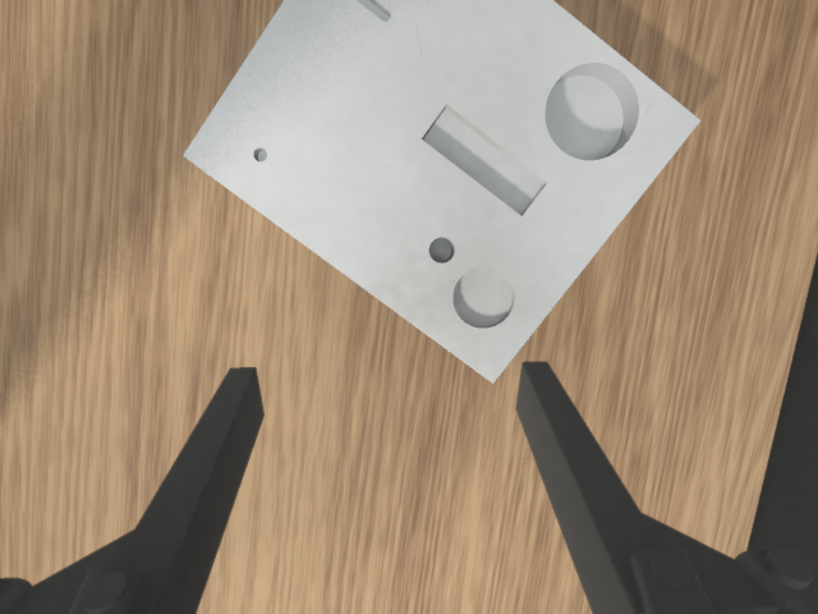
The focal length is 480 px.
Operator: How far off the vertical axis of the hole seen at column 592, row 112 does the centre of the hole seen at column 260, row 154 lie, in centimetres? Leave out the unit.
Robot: 17.9
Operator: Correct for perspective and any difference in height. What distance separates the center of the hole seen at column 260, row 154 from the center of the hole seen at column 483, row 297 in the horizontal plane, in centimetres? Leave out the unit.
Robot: 14.5
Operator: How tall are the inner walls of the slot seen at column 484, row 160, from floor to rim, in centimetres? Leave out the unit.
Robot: 1.0
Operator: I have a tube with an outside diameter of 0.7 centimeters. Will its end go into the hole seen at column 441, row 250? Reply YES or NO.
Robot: YES
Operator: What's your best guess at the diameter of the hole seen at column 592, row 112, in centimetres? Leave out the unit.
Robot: 5.0
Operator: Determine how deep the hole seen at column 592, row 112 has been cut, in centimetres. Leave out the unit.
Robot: 1.9
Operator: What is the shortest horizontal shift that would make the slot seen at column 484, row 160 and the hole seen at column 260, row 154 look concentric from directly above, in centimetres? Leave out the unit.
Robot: 12.2
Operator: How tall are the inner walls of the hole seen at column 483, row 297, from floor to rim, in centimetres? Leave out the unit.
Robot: 0.7
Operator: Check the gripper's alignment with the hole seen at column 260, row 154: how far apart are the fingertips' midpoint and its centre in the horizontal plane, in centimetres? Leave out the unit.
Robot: 11.2
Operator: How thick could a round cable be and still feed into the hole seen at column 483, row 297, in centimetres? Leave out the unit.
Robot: 3.5
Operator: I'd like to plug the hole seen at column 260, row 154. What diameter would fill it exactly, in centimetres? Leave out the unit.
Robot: 0.7
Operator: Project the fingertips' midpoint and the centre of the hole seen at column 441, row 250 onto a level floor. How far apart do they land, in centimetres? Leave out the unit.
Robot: 3.5
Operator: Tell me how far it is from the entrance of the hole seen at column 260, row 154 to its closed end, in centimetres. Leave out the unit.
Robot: 0.7
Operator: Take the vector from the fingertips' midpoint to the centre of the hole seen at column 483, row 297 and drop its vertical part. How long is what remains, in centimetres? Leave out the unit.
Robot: 4.4
